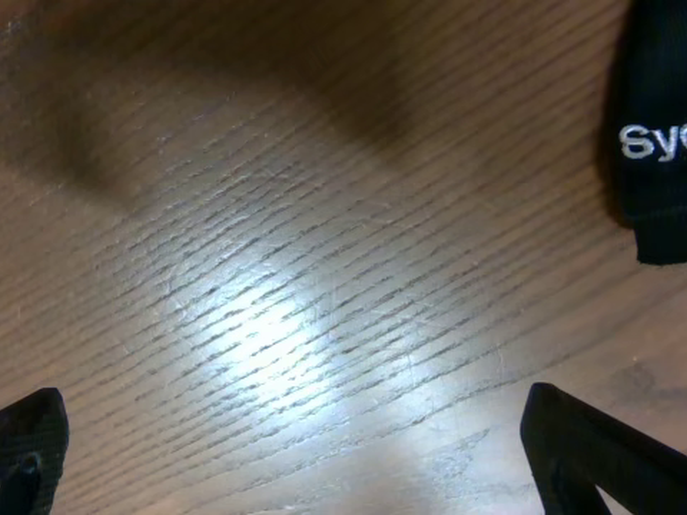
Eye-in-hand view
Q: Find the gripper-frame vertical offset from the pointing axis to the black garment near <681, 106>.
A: Shift 5.7 cm up.
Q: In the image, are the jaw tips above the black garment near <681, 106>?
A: No.
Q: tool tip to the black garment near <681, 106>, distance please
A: 13.0 cm in a straight line.
